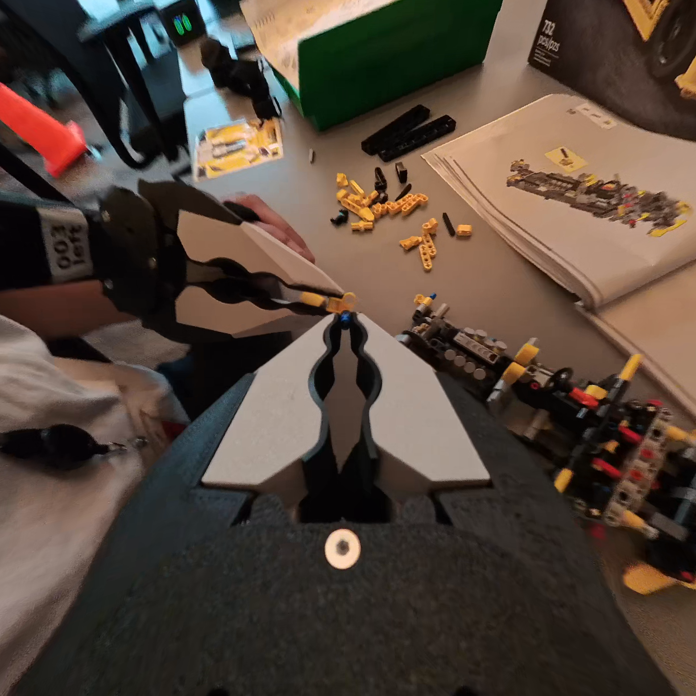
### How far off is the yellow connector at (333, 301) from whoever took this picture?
roughly 0.16 metres

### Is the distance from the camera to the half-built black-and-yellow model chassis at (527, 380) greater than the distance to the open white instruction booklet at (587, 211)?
no

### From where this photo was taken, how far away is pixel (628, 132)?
roughly 0.32 metres

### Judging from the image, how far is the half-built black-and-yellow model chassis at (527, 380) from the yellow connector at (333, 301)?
roughly 0.14 metres

